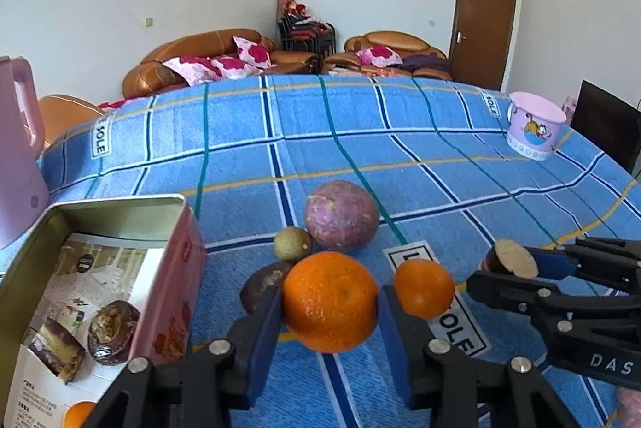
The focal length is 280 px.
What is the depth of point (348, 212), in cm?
17.1
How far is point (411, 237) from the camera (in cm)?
21.1
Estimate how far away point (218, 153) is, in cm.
30.1
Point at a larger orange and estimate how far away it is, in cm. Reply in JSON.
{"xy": [328, 292], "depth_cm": 11.1}
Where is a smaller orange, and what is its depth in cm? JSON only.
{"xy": [423, 284], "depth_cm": 14.5}
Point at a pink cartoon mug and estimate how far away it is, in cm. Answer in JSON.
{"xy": [535, 119], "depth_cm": 31.9}
